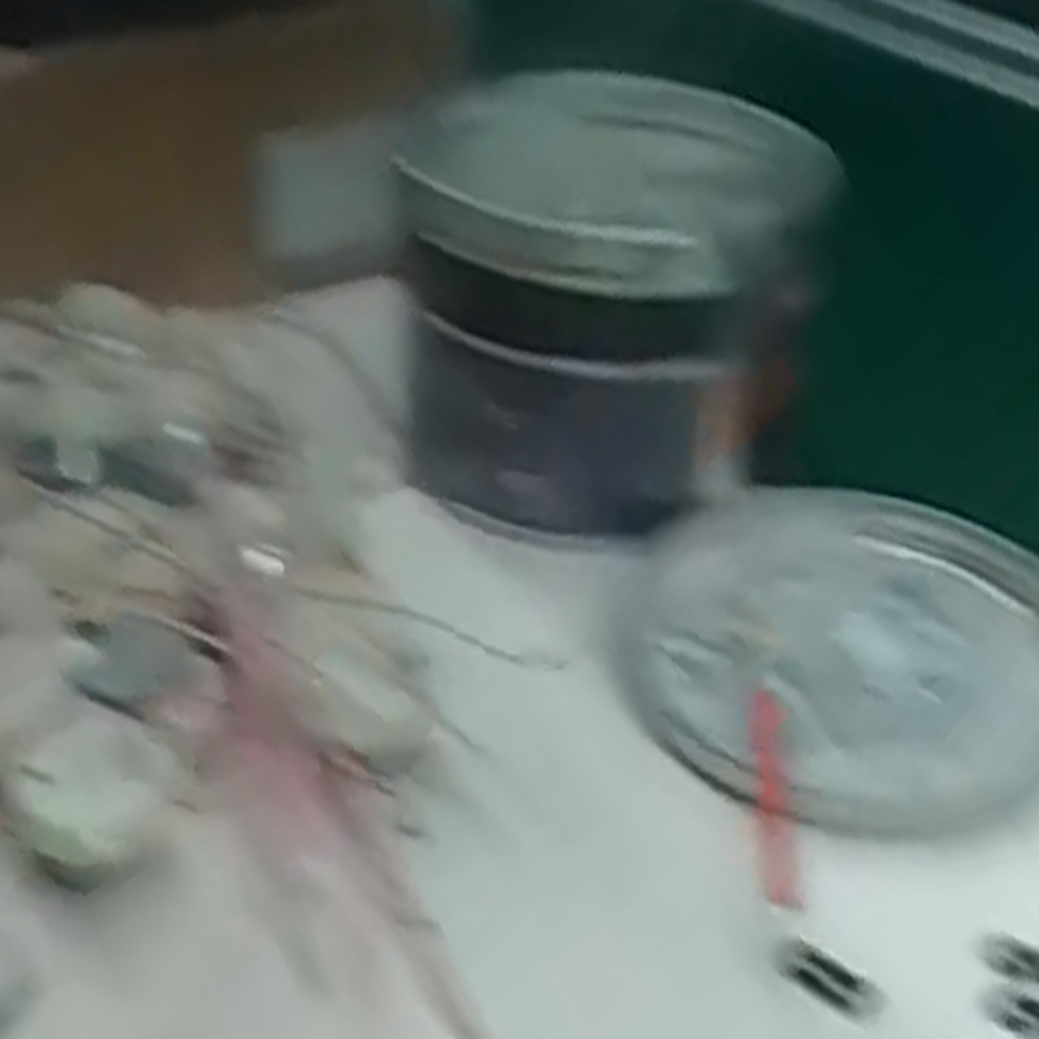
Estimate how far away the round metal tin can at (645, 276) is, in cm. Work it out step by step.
Endpoints: (618, 72), (618, 536)
Actual span ≈ 14.5 cm
Span in pixels = 536 − 72 = 464 px
Focal length ≈ 1490 px
Depth = focal length × actual span ÷ span in pixels = 1490 × 14.5 ÷ 464 = 46.6 cm
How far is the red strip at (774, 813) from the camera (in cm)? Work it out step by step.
Endpoints: (762, 690), (783, 908)
Actual span ≈ 5.2 cm
Span in pixels = √((783 − 762)² + (908 − 690)²) = 219 px
Depth = focal length × actual span ÷ span in pixels = 1490 × 5.2 ÷ 219 = 35.4 cm
